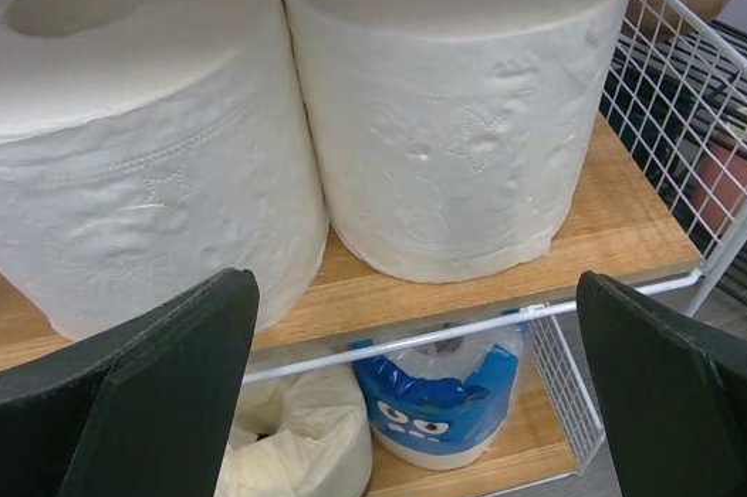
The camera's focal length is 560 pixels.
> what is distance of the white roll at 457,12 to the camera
approx. 0.137 m
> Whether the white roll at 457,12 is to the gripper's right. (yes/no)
yes
